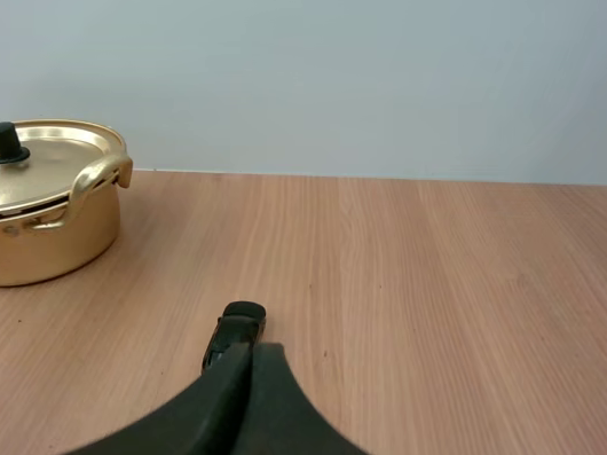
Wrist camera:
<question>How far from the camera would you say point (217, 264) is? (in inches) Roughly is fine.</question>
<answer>14 inches</answer>
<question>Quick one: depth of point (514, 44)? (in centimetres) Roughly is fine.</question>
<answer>40 centimetres</answer>
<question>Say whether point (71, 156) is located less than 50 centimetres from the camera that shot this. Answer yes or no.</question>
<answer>yes</answer>
